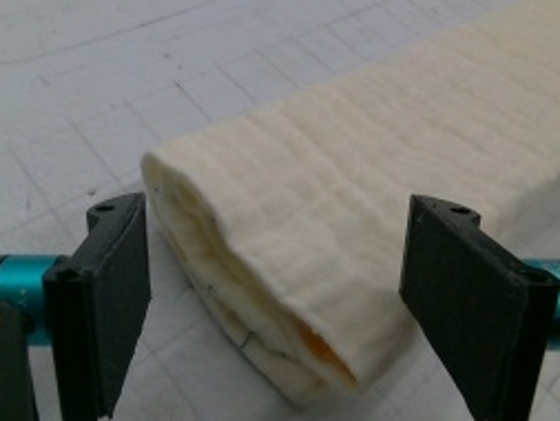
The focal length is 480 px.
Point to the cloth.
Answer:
(379, 196)

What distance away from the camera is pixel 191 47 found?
0.585 ft

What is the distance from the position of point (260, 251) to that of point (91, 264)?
4.9 cm

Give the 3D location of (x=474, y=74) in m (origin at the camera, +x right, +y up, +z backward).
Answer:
(0.071, 0.050, -0.184)

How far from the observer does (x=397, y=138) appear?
144 mm

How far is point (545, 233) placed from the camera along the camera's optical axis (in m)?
0.174

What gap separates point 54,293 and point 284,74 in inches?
5.48

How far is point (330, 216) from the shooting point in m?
0.121

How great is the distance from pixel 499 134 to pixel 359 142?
58mm

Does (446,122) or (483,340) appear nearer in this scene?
(483,340)

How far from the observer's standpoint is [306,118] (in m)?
0.144

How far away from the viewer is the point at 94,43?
0.165 m

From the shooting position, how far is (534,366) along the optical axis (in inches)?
2.83

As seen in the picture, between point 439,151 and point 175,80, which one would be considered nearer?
point 439,151

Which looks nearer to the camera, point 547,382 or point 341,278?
point 341,278

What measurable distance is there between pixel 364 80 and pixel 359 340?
0.092 metres

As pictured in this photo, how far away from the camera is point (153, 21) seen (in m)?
0.181

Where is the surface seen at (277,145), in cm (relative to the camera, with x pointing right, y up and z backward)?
(-0.1, 1.8, -13.4)
